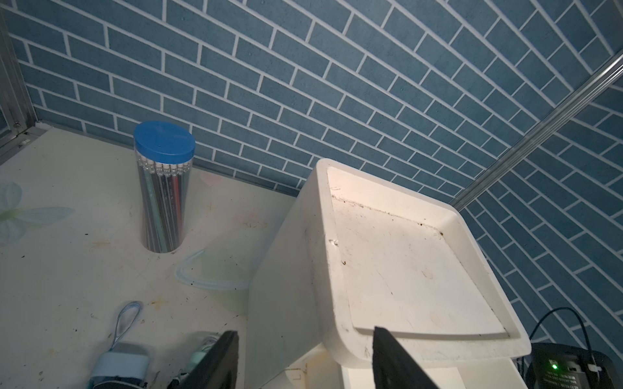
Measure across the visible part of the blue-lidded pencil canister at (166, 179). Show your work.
Physical span ~ 20.7 cm
Endpoints: (163, 121), (170, 251)
Span in the image = sqrt((170 - 163)**2 + (251 - 121)**2) = 130 px
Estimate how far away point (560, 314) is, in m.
0.524
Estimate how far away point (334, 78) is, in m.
0.474
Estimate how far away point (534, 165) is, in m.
0.613
